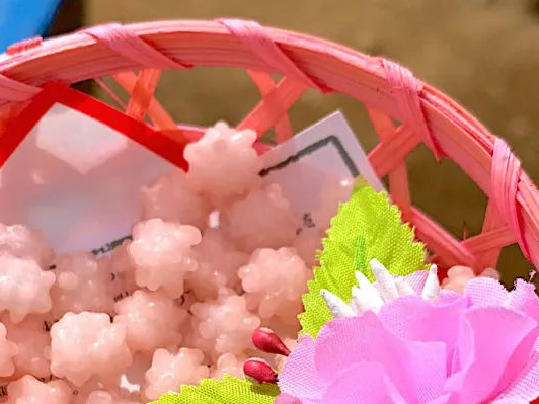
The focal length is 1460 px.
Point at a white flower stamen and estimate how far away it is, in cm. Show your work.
Position in the image: (379, 291)
Edges: (325, 301), (438, 280)
Apparent size = √((438 − 325)² + (301 − 280)²) = 115 px
Actual size ≈ 1.2 cm
Depth = focal length × actual size ÷ apparent size = 1460 × 1.2 ÷ 115 = 15.2 cm
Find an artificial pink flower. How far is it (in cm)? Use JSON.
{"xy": [430, 369], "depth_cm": 14.8}
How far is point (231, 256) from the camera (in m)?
0.179
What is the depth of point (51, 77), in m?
0.174
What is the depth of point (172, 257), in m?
0.172
